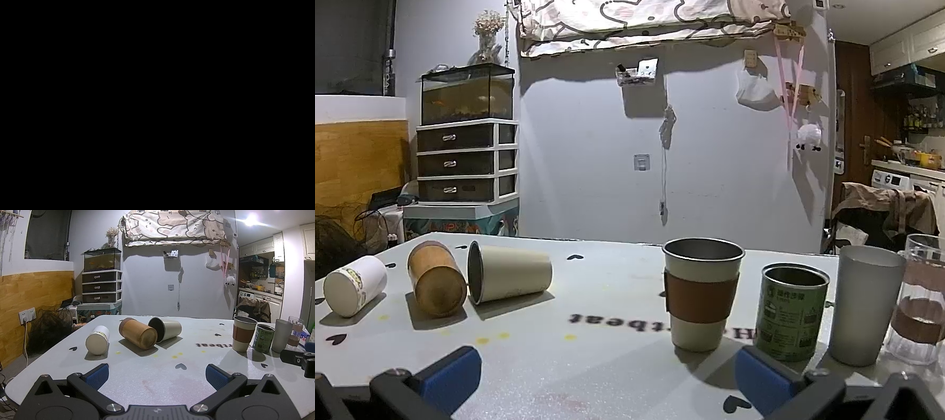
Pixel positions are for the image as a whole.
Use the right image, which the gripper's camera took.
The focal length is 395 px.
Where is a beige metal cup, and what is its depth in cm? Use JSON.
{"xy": [509, 272], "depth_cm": 48.9}
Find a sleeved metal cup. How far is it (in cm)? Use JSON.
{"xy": [702, 301], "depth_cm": 36.6}
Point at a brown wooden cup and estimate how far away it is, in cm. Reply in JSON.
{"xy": [437, 280], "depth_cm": 44.4}
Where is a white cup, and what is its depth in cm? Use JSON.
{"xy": [355, 285], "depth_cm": 42.7}
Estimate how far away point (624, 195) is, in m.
1.378
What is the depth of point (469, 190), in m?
1.264
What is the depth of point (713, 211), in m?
1.317
